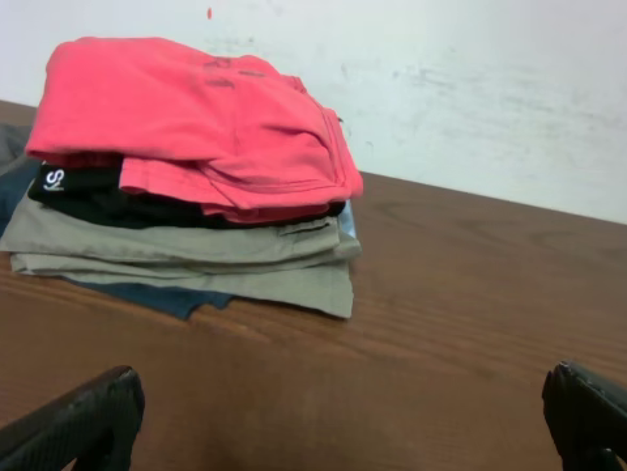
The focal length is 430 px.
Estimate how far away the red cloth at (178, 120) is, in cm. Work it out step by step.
Actual size ≈ 23.0 cm
Edge pixels: (46, 83), (355, 170)
Apparent size = √((355 - 46)² + (170 - 83)²) = 321 px
Depth = focal length × actual size / apparent size = 430 × 23.0 / 321 = 30.8 cm
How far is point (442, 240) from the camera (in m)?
0.492
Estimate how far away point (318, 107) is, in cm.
35.4
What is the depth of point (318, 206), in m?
0.332
